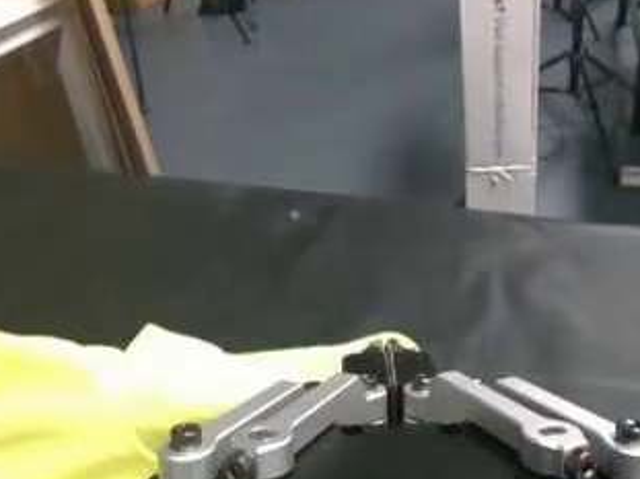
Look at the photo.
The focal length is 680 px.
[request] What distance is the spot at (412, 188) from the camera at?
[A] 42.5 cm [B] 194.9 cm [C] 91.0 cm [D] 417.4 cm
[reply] [B]
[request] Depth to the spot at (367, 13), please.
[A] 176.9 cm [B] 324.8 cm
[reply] [B]
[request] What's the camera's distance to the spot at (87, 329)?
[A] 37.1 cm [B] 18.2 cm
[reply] [A]
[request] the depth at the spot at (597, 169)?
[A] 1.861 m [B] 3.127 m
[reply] [A]
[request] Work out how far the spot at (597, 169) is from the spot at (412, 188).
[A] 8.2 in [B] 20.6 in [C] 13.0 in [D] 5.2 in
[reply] [B]
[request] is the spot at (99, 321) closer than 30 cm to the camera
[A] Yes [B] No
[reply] [B]
